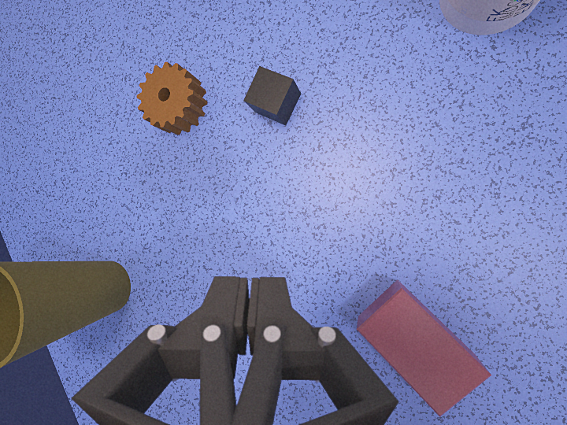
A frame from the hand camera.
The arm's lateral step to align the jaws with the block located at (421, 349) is 0.094 m right.
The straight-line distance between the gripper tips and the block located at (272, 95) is 0.162 m.
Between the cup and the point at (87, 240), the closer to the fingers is the cup.
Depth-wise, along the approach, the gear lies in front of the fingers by 0.184 m.
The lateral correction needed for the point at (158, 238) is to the left.
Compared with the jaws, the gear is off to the left.
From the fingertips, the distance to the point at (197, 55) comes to 0.243 m.
